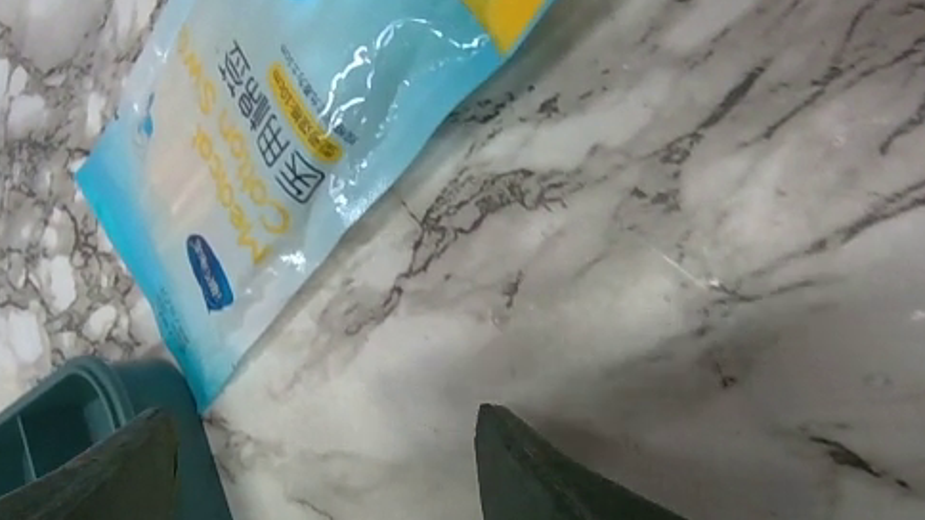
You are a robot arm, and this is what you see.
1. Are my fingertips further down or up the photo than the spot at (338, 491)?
up
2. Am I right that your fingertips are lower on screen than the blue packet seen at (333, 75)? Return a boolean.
true
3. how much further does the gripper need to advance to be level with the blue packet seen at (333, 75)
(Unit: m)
0.062
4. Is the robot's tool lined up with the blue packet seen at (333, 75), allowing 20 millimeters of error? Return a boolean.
false
